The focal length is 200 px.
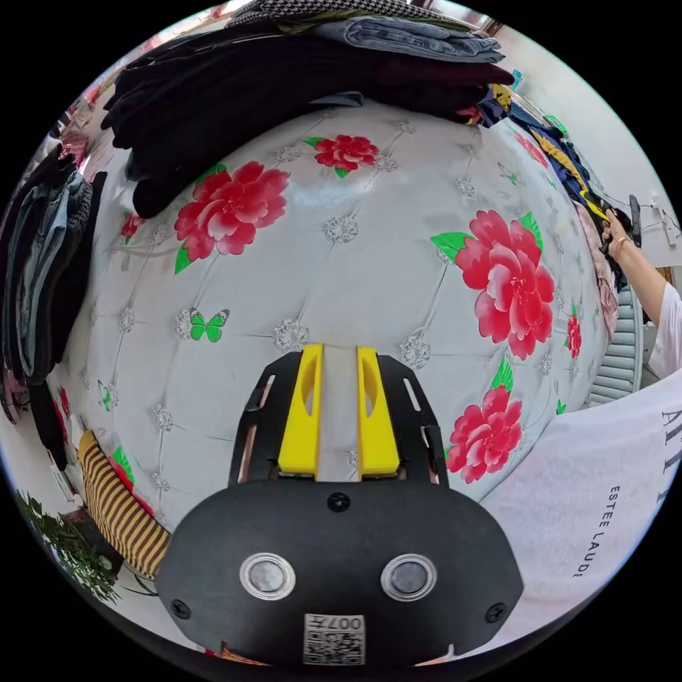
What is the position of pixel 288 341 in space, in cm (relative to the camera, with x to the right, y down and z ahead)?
(-5.5, -0.5, 19.7)

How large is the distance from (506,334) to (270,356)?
0.289 meters

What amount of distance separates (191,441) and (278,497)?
0.238 meters

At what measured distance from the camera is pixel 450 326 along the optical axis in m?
0.206

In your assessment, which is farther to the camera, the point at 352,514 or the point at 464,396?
the point at 464,396

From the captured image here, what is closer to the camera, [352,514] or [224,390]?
[352,514]

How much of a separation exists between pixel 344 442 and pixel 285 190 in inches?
11.79

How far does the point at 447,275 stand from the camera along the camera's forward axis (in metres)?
0.205

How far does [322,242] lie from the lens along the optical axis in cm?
19.6

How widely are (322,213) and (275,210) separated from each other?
54 millimetres

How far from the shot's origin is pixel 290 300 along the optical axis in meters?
0.196

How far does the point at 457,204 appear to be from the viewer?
204mm

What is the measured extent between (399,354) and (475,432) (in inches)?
6.04

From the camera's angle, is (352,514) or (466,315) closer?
(352,514)

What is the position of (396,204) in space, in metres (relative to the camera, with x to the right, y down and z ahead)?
(0.063, -0.170, 0.199)

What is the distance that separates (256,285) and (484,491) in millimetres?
438

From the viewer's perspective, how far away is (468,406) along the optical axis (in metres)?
0.210

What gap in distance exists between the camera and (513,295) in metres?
0.210

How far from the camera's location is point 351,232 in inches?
7.76

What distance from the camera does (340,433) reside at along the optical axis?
0.203 metres

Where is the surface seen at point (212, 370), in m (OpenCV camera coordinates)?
(-0.144, 0.026, 0.192)
